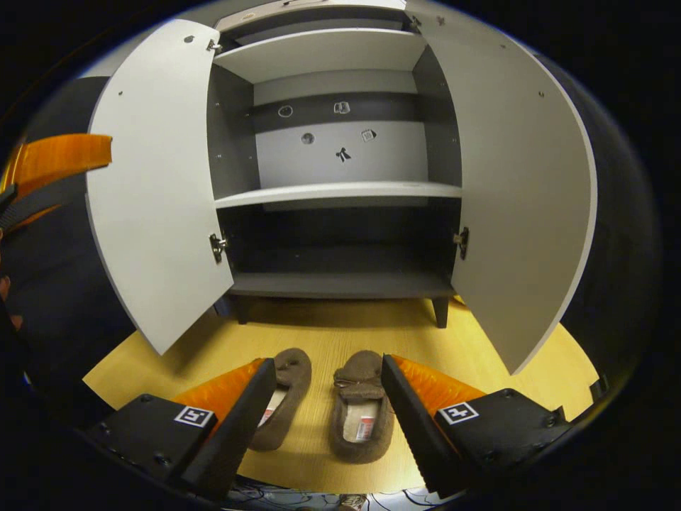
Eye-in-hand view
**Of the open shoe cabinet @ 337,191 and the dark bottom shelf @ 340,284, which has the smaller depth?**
the open shoe cabinet

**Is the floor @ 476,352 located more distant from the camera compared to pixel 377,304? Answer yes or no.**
no

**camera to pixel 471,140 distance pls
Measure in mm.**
approximately 264 mm

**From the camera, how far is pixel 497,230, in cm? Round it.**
approximately 25 cm

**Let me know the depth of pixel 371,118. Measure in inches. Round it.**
approximately 21 in

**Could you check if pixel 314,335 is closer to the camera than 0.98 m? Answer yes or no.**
yes

